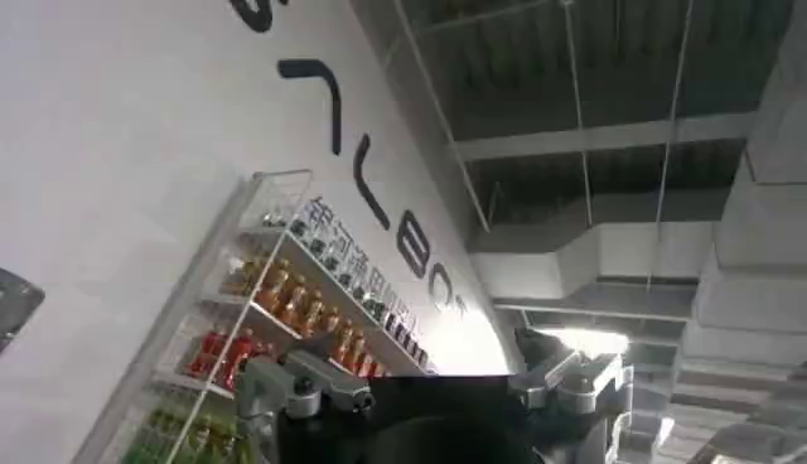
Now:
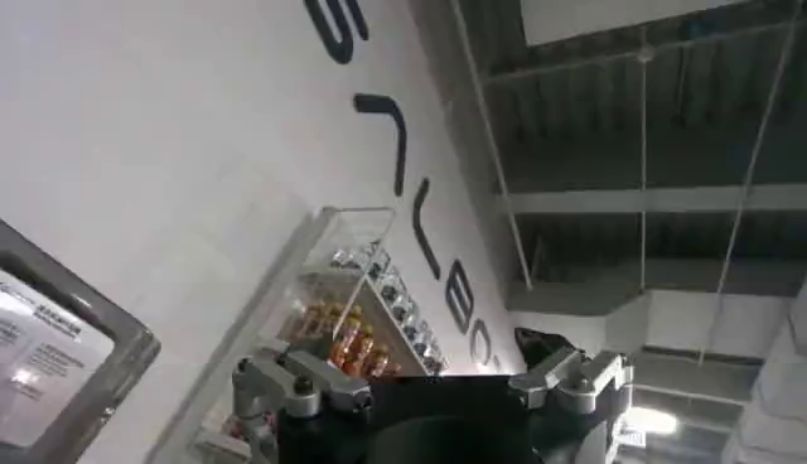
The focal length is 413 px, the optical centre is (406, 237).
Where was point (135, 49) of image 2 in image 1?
out of view
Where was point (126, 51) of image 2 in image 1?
out of view
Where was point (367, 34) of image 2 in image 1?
out of view
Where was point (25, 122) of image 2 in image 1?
out of view
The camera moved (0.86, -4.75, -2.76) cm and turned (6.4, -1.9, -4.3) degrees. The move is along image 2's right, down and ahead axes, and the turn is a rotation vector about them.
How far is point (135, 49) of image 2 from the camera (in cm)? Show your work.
In image 1: out of view, so can't triangulate
Depth by eye ≈ 104.4 cm
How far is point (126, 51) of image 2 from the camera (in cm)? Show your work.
In image 1: out of view, so can't triangulate
Depth by eye ≈ 102.7 cm
